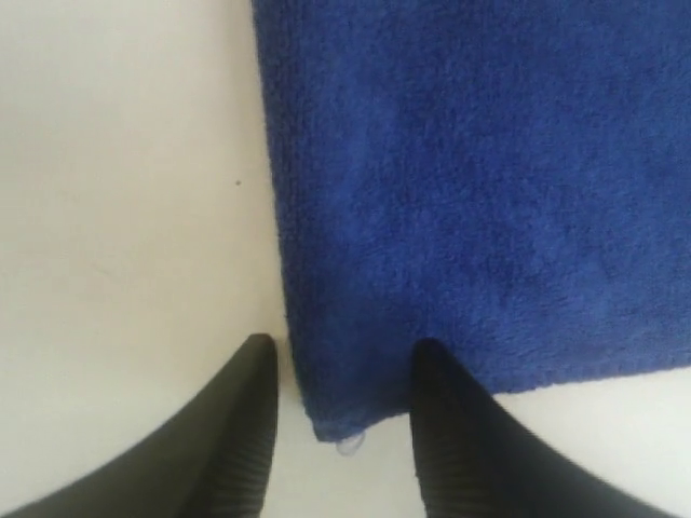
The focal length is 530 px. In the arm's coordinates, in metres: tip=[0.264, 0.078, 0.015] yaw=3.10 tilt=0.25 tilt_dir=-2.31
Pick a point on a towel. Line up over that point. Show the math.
Towel: at (481, 157)
Spot straight below the gripper: (338, 369)
Error right in the image: about 0.034 m
Error up in the image: about 0.050 m
Image right, in the arm's axes = (cos(yaw), sin(yaw)) = (cos(3.10), sin(3.10)) = (-0.999, 0.042)
Image up, in the arm's axes = (-sin(yaw), cos(yaw)) = (-0.042, -0.999)
Move = error right * image right + error up * image up = 0.034 * (-0.999, 0.042) + 0.050 * (-0.042, -0.999) = (-0.036, -0.049) m
Target = tip + move = (0.264, 0.078) + (-0.036, -0.049) = (0.228, 0.029) m
Distance to move = sqrt((-0.036)^2 + (-0.049)^2) = 0.061 m
Lined up already (within 0.02 m)? 0.061 >= 0.02, so no
